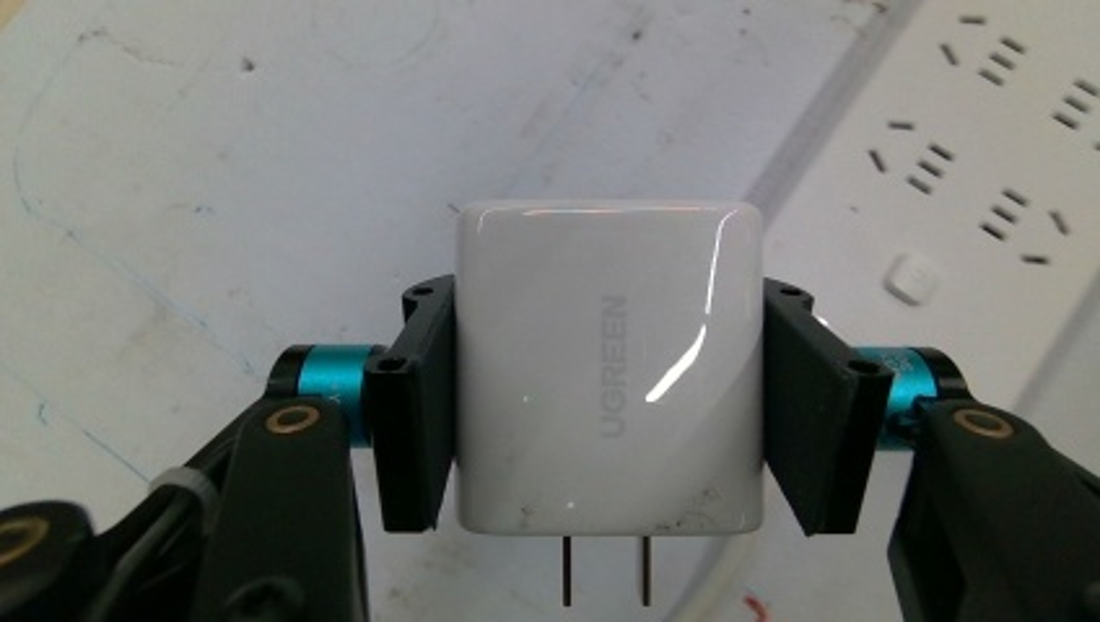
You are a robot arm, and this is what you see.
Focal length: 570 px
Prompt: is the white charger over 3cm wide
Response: Yes.

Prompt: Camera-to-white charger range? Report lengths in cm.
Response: Roughly 9.2cm.

